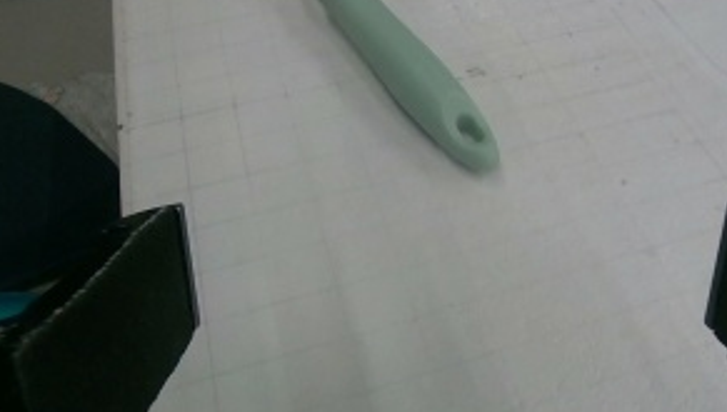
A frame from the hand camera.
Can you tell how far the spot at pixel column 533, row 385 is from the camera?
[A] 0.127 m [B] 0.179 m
B
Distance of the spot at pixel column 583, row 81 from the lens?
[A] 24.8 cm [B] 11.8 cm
A
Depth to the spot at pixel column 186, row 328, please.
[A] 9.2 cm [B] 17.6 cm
A
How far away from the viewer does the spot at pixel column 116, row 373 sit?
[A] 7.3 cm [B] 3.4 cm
A
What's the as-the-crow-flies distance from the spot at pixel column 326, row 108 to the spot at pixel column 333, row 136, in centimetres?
1.6 cm.
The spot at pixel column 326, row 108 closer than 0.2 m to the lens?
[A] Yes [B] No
B
